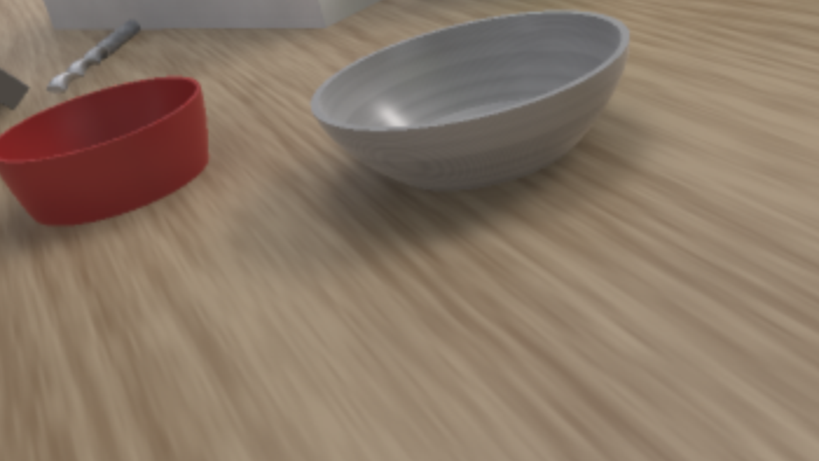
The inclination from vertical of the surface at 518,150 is 38°.
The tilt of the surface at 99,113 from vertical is 9°.
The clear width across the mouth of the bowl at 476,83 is 8 cm.
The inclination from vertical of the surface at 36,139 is 9°.
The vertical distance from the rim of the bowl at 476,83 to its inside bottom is 2 cm.
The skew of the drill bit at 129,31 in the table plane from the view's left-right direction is 82°.
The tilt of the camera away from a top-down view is 66°.
